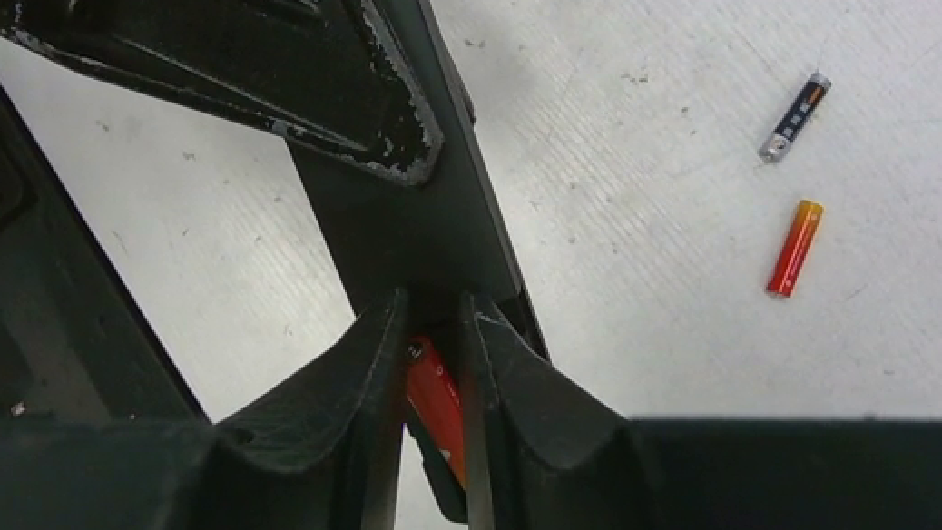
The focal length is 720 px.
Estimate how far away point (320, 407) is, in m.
0.084
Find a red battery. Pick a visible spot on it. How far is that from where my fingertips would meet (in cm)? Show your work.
Where the fingertips would meet: pixel (430, 307), depth ≈ 14.9 cm
Red battery: pixel (808, 211), depth ≈ 30.9 cm
Ahead = object depth - fingertip depth = 30.9 - 14.9 = 16.0 cm
Right of the fingertips ≈ 16.1 cm
Down from the fingertips ≈ -2.1 cm
Straight-line distance = √(ahead² + right² + down²) = √(16.0² + 16.1² + (-2.1)²) = 22.8 cm
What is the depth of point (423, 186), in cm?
14.5
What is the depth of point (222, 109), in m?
0.135
